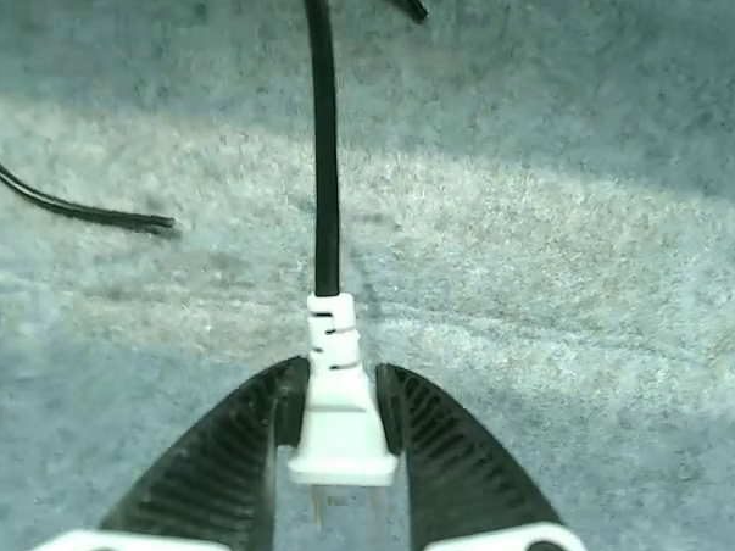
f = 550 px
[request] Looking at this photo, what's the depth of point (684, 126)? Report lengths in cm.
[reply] The camera is separated from point (684, 126) by 24.0 centimeters.
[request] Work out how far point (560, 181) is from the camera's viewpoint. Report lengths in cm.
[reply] Measured from the camera, point (560, 181) is 23.0 centimeters away.
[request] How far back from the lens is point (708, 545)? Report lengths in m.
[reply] In camera coordinates, point (708, 545) has a depth of 0.241 meters.
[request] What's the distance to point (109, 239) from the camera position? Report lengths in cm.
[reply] Point (109, 239) lies at roughly 20.4 centimeters from the camera.
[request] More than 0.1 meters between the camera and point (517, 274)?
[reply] Yes
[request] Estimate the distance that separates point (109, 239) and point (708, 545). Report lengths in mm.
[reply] Point (708, 545) lies at a distance from point (109, 239) of about 283 millimeters.
